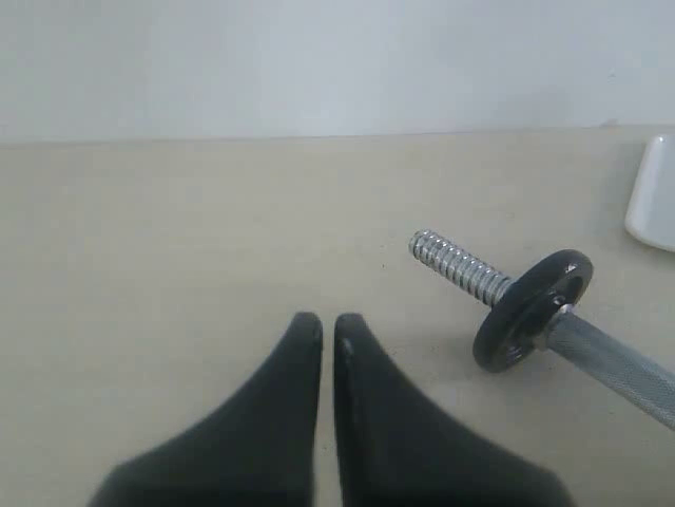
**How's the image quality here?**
The lighting is soft and even, but the image is a little soft and the gripper fingers are blurred.

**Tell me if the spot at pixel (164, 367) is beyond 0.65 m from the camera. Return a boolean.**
false

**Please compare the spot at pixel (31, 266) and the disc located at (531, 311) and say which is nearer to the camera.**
the disc located at (531, 311)

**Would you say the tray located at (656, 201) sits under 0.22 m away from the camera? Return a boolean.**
false

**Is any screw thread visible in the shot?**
Yes, on the metal bar.

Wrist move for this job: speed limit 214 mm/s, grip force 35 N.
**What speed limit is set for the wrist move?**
The speed limit is 214 mm/s.

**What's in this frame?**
A threaded metal dumbbell bar with a black round weight plate lies on a beige surface, with part of a white object at the right edge and dark gripper fingers in the foreground.

